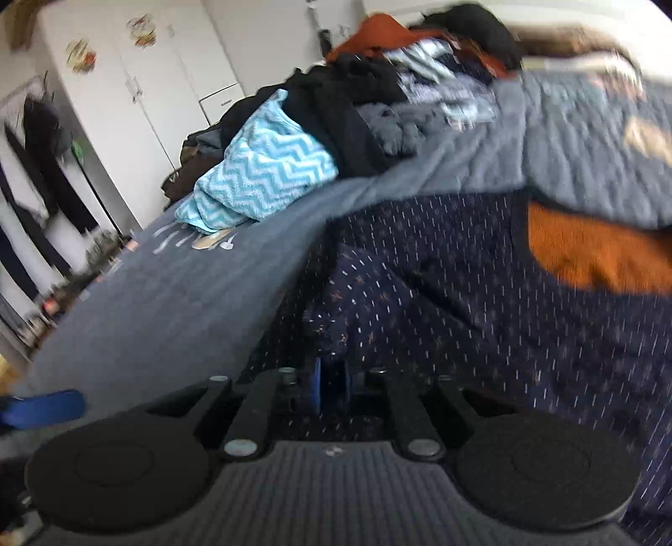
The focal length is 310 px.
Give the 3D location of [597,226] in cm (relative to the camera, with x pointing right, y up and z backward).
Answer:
(22.3, 4.7, -18.9)

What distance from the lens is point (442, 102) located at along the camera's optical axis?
49.1cm

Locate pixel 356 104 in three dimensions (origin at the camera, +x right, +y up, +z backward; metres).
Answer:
(0.036, 0.258, -0.403)

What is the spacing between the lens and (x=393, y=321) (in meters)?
0.171

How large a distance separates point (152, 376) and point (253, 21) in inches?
83.54

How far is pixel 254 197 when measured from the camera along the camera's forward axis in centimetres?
33.4

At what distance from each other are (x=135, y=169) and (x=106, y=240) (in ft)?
1.568

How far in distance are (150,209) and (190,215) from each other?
4.830 feet

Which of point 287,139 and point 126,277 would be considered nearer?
point 287,139

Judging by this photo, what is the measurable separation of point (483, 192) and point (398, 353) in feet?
0.561

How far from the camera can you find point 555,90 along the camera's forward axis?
0.499 meters

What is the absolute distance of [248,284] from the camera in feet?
0.913

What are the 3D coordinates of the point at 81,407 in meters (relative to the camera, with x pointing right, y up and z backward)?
(-0.263, -0.132, -0.228)

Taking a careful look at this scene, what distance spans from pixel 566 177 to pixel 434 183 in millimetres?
159

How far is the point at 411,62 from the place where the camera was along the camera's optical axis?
0.600 m

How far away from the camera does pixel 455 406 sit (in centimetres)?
6.9

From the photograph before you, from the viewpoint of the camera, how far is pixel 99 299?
1.266ft

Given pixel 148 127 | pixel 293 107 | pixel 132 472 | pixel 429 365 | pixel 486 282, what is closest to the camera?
pixel 132 472

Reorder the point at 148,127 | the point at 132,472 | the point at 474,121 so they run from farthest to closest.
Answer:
the point at 148,127, the point at 474,121, the point at 132,472

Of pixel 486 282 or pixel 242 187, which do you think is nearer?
pixel 486 282

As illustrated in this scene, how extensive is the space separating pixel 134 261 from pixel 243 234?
23.7 cm

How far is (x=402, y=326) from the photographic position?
0.168m

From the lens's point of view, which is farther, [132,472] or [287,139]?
[287,139]
